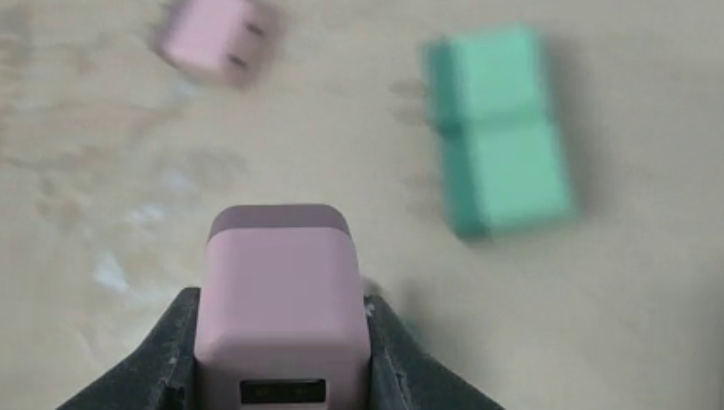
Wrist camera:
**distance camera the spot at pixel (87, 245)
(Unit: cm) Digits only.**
37.5

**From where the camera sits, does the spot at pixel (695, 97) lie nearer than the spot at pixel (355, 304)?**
No.

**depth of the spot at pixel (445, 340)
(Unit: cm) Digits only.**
30.5

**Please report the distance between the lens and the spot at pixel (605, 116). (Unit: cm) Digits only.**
31.2

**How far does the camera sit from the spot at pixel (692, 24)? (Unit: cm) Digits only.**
31.3

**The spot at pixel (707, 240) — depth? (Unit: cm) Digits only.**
28.6

